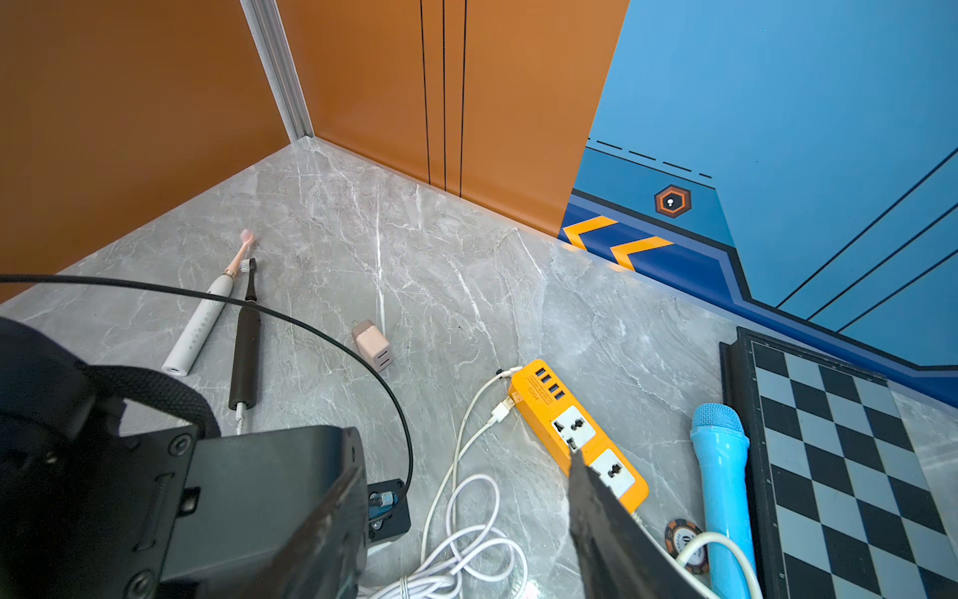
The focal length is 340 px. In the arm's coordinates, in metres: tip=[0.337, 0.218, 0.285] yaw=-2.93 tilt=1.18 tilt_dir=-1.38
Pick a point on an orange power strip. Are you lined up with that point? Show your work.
Orange power strip: at (576, 436)
Where the gripper would land if lowered straight down: (459, 568)
Error right in the image ≈ 0.117 m
Error up in the image ≈ 0.100 m
Image right, in the arm's axes = (cos(yaw), sin(yaw)) = (cos(-2.93), sin(-2.93)) = (-0.978, -0.210)
Image up, in the arm's axes = (-sin(yaw), cos(yaw)) = (0.210, -0.978)
Move = error right × image right + error up × image up = 0.117 × (-0.978, -0.210) + 0.100 × (0.210, -0.978) = (-0.093, -0.122) m
Goal = tip + move = (0.337, 0.218) + (-0.093, -0.122) = (0.244, 0.096) m
Length of the move = √((-0.093)² + (-0.122)²) = 0.153 m
Lined up (within 0.02 m)? 0.153 ≥ 0.02, so no
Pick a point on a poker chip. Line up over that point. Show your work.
Poker chip: at (679, 541)
Where the gripper would land if lowered straight down: (459, 568)
Error right in the image ≈ 0.207 m
Error up in the image ≈ 0.020 m
Image right, in the arm's axes = (cos(yaw), sin(yaw)) = (cos(-2.93), sin(-2.93)) = (-0.978, -0.210)
Image up, in the arm's axes = (-sin(yaw), cos(yaw)) = (0.210, -0.978)
Move = error right × image right + error up × image up = 0.207 × (-0.978, -0.210) + 0.020 × (0.210, -0.978) = (-0.198, -0.063) m
Goal = tip + move = (0.337, 0.218) + (-0.198, -0.063) = (0.139, 0.155) m
Length of the move = √((-0.198)² + (-0.063)²) = 0.208 m
Already lined up (within 0.02 m)? 0.208 ≥ 0.02, so no
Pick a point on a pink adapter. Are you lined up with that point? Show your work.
Pink adapter: at (371, 344)
Where the gripper would land if lowered straight down: (459, 568)
Error right in the image ≈ -0.107 m
Error up in the image ≈ 0.187 m
Image right, in the arm's axes = (cos(yaw), sin(yaw)) = (cos(-2.93), sin(-2.93)) = (-0.978, -0.210)
Image up, in the arm's axes = (-sin(yaw), cos(yaw)) = (0.210, -0.978)
Move = error right × image right + error up × image up = -0.107 × (-0.978, -0.210) + 0.187 × (0.210, -0.978) = (0.144, -0.160) m
Goal = tip + move = (0.337, 0.218) + (0.144, -0.160) = (0.481, 0.058) m
Length of the move = √(0.144² + (-0.160)²) = 0.215 m
Lined up (within 0.02 m)? 0.215 ≥ 0.02, so no
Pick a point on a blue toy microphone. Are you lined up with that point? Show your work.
Blue toy microphone: at (720, 467)
Where the gripper would land if lowered straight down: (459, 568)
Error right in the image ≈ 0.252 m
Error up in the image ≈ 0.072 m
Image right, in the arm's axes = (cos(yaw), sin(yaw)) = (cos(-2.93), sin(-2.93)) = (-0.978, -0.210)
Image up, in the arm's axes = (-sin(yaw), cos(yaw)) = (0.210, -0.978)
Move = error right × image right + error up × image up = 0.252 × (-0.978, -0.210) + 0.072 × (0.210, -0.978) = (-0.231, -0.123) m
Goal = tip + move = (0.337, 0.218) + (-0.231, -0.123) = (0.106, 0.095) m
Length of the move = √((-0.231)² + (-0.123)²) = 0.262 m
Lined up (within 0.02 m)? 0.262 ≥ 0.02, so no
